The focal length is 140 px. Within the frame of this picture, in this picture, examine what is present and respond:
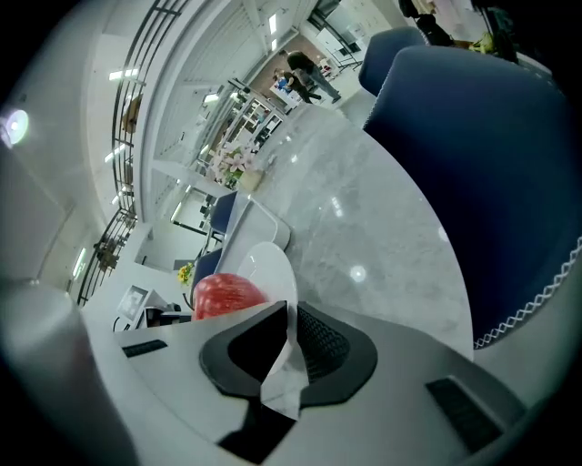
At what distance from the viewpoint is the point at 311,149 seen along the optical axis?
0.980ft

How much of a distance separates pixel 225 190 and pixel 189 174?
857 millimetres

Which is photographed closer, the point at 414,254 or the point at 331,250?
the point at 414,254

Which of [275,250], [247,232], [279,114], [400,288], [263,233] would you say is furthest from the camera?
[279,114]

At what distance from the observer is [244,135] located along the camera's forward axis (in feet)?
6.659

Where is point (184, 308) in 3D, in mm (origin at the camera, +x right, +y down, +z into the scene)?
(-2033, 1385, 2026)

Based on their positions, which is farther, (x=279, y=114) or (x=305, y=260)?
(x=279, y=114)

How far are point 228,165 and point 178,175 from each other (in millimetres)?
3024

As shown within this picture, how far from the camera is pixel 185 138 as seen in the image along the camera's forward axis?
5.705 feet

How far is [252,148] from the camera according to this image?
0.445m

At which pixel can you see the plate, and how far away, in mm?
(268, 267), 143 mm

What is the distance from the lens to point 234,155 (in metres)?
0.424

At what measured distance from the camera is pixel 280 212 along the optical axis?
0.973 feet

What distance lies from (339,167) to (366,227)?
0.121 m

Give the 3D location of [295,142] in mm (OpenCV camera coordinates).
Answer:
(13, -309, 400)

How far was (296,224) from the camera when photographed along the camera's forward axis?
0.238 meters

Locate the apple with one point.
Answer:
(225, 296)

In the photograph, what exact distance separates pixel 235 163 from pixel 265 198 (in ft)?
0.641

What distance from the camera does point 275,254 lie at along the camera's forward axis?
0.448ft
